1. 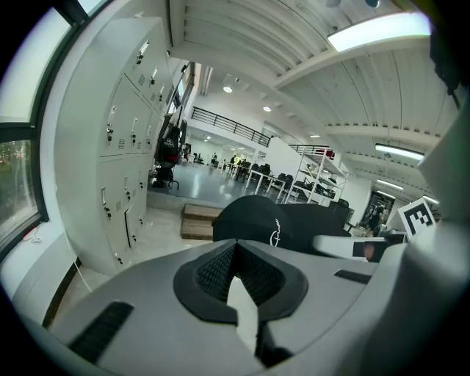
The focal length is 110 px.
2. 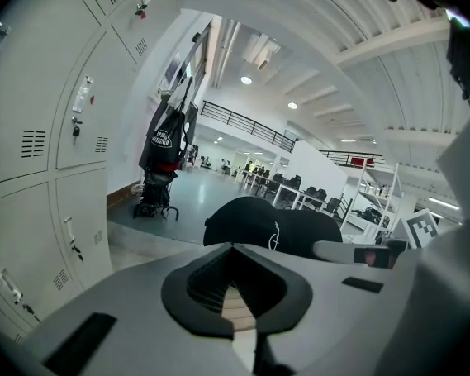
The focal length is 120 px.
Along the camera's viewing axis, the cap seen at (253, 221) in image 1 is 18 centimeters out.
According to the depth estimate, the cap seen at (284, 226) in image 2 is 20 centimeters from the camera.
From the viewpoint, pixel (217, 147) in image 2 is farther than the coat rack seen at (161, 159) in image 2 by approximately 618 centimeters.
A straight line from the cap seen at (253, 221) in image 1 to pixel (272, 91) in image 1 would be 250 centimeters long.
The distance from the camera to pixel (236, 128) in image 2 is 640 centimeters.
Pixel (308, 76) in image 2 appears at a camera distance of 405 centimeters.
